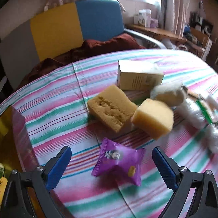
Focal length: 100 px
(1) 20 cm — is point (97, 104) closer than that to the camera? (Y/N)
Solution: Y
(2) 30 cm — is the yellow sponge at pixel (153, 118) closer than that to the camera? (Y/N)
Solution: Y
(3) 37 cm — is point (87, 135) closer than that to the camera? (Y/N)
Solution: Y
(4) 20 cm — is point (171, 64) closer than that to the camera? (Y/N)
Solution: N
